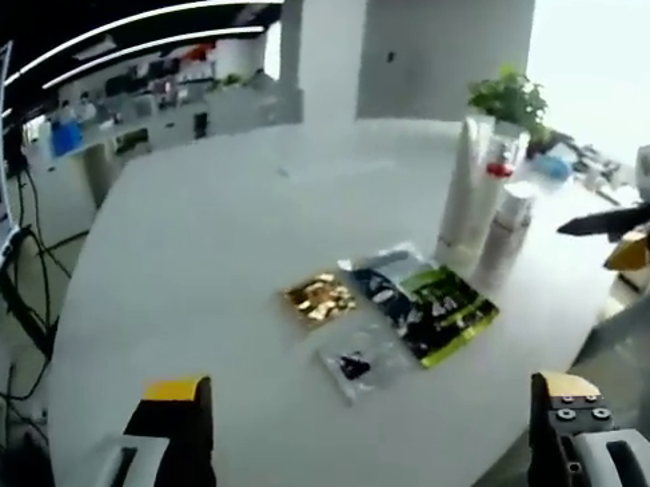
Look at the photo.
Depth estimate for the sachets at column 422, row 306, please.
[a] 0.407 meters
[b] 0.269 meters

b

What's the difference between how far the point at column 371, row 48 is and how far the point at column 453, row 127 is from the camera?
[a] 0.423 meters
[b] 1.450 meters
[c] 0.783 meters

b

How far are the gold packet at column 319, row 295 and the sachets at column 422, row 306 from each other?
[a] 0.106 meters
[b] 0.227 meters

a

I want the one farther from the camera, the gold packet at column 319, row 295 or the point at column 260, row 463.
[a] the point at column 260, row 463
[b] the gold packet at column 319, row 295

b

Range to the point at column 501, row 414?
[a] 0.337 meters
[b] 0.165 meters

b

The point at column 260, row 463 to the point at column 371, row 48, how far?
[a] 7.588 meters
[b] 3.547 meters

b

